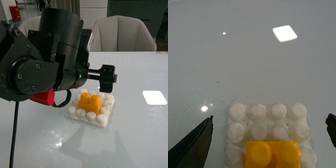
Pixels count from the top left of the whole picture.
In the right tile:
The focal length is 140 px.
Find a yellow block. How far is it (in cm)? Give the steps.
Position in the image: (271, 154)
Endpoints: (246, 154), (300, 154)
Size in pixels = 300 - 246 = 54 px
Physical size: about 5.7 cm
Distance from the camera = focal length * physical size / size in pixels = 140 * 5.7 / 54 = 14.8 cm
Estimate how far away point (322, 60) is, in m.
0.310
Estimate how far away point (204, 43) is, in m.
0.342
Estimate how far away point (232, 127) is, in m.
0.201
